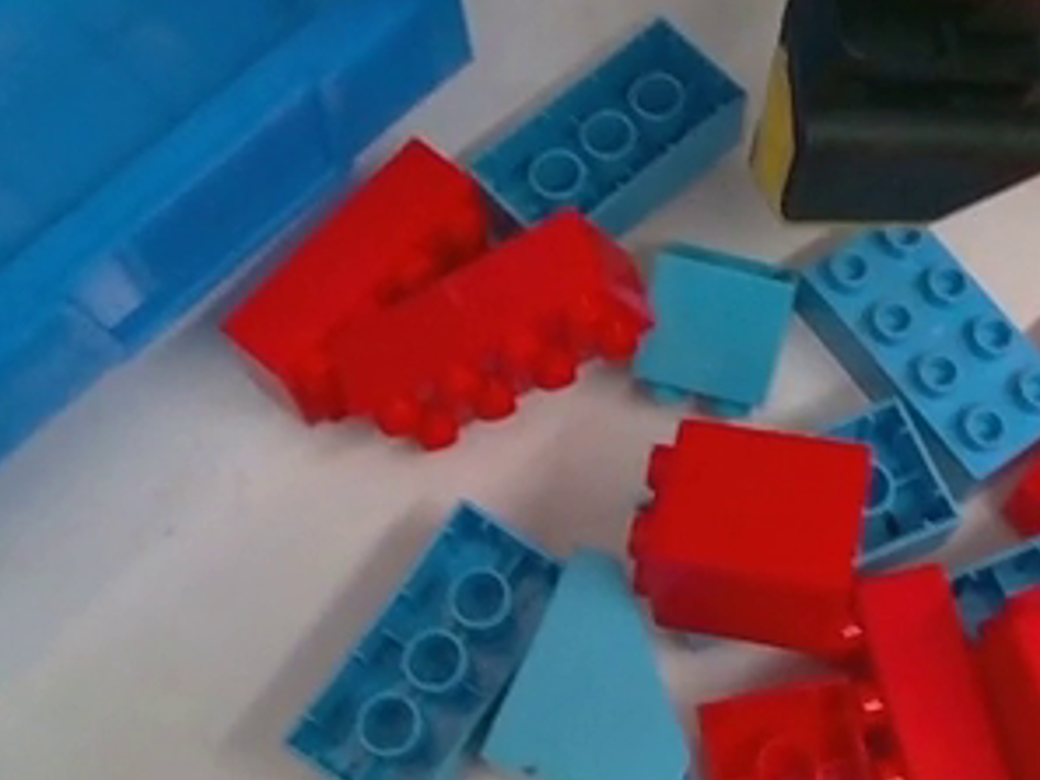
From the image, estimate how long the small blue brick near 649,117 really is.
About 6.2 cm.
What gripper opening do I need for the small blue brick near 649,117?
About 3.7 cm.
How far away from the viewer does the red square plastic brick near 782,753 sit?
About 28.1 cm.
